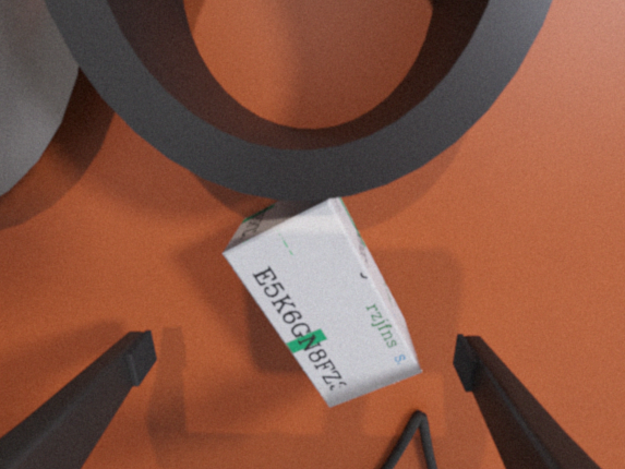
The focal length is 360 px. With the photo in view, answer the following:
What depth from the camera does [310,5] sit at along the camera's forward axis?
0.112 meters

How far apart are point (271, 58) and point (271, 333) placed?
0.107m

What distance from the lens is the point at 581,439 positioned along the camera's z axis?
174mm

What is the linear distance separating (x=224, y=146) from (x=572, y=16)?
11.3cm

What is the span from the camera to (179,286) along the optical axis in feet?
0.493

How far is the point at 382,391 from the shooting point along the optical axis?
16.7 cm

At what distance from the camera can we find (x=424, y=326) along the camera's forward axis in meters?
0.153

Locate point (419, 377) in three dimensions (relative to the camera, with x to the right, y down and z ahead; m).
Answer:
(0.049, 0.066, 0.164)

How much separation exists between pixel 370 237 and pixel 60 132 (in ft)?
0.381

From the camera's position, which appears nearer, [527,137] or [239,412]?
[527,137]

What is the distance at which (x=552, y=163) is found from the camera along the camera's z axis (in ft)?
0.414

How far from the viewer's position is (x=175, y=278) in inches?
5.87

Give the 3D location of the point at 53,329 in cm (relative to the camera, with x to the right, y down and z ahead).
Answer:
(-11.3, 4.2, 16.1)

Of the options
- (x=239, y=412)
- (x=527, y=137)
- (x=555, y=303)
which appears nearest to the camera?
(x=527, y=137)

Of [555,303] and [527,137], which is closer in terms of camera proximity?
[527,137]

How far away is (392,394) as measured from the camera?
16.8 cm
